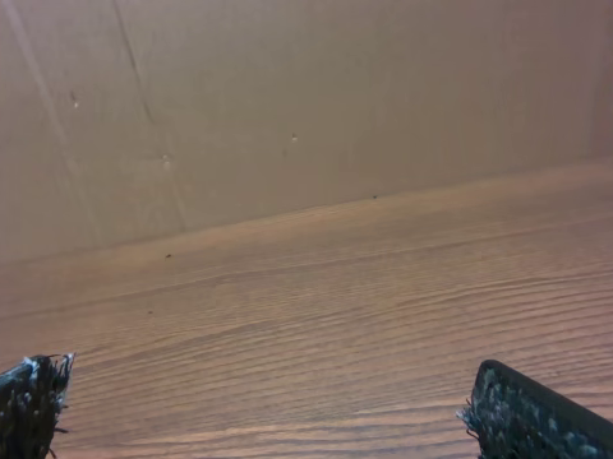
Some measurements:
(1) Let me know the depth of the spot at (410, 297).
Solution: roughly 41.0 cm
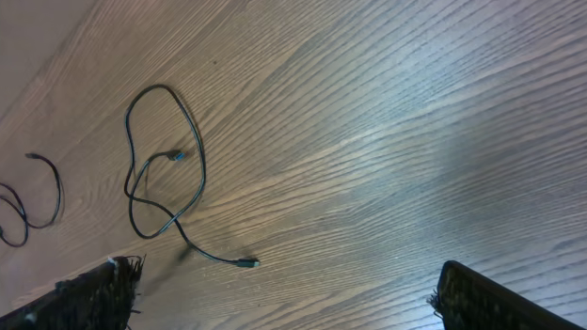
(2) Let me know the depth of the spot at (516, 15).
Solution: roughly 26.1 cm
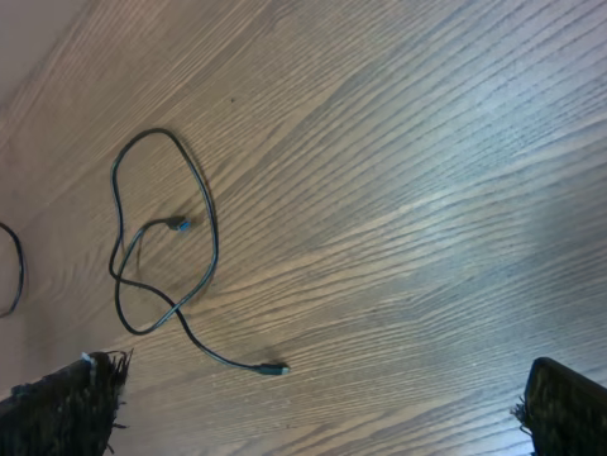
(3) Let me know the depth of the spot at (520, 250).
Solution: roughly 30.0 cm
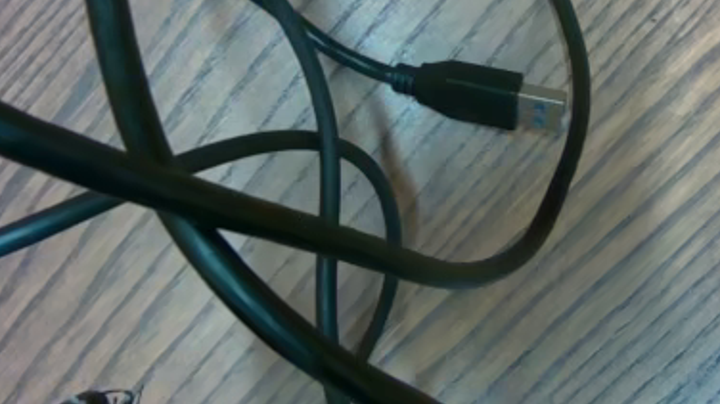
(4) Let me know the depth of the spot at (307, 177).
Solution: roughly 18.6 cm
